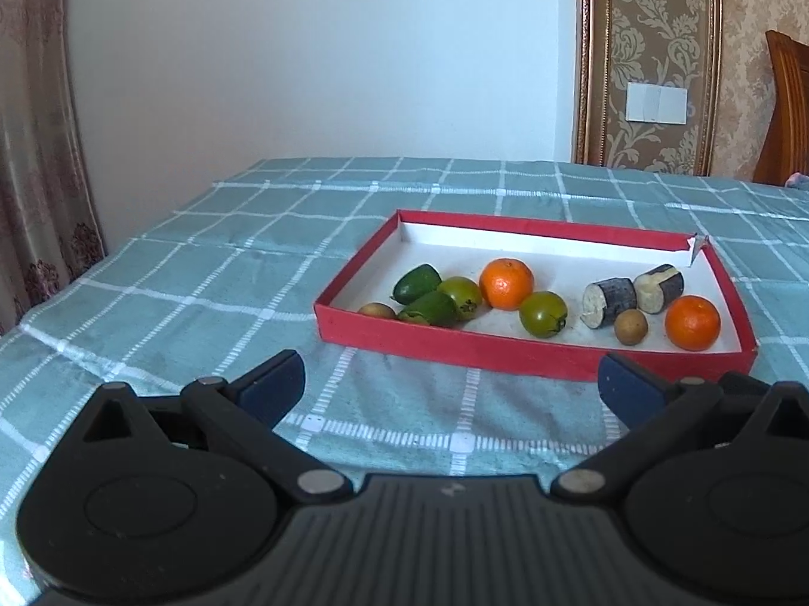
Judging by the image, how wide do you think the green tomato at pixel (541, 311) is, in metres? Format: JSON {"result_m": 0.034}
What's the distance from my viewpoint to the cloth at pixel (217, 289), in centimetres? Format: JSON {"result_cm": 38.4}
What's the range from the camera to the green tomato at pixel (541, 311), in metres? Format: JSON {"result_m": 0.310}
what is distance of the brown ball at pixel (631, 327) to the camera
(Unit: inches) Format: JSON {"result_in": 12.0}
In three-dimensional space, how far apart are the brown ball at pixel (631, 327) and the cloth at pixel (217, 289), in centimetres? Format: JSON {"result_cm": 36.6}
